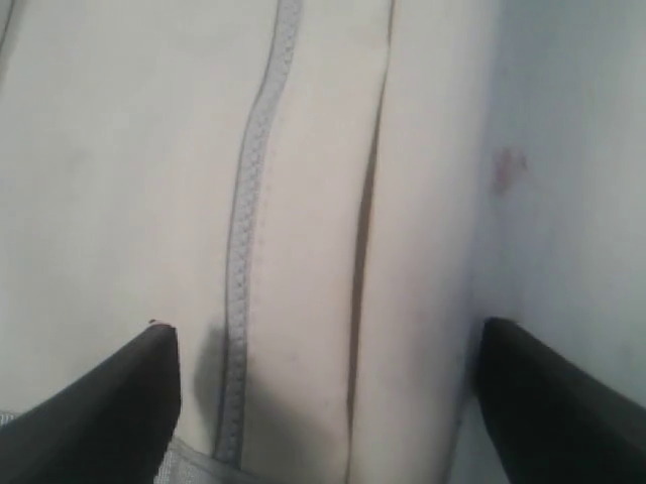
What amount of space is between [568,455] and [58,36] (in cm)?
20.6

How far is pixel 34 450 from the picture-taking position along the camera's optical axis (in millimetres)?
80

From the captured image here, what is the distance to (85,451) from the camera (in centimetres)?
8.8

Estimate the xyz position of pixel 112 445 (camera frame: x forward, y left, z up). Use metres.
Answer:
(0.094, 0.039, -0.042)

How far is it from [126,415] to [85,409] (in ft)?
0.04

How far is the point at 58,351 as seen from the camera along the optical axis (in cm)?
16.4

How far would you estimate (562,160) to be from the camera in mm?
139

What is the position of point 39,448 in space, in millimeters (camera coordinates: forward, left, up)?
(80, 45, -37)

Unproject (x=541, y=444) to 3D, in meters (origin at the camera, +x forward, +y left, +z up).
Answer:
(0.104, -0.046, -0.046)

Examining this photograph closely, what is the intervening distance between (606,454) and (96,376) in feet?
0.31

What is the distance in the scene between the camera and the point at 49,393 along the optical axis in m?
0.08

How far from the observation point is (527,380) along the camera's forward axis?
11.0 cm

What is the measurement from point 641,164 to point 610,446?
85 mm

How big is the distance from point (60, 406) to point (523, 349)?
9.4cm

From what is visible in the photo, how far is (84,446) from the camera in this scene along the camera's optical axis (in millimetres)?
88

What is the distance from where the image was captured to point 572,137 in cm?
14.1

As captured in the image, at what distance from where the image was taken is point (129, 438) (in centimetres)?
10.0
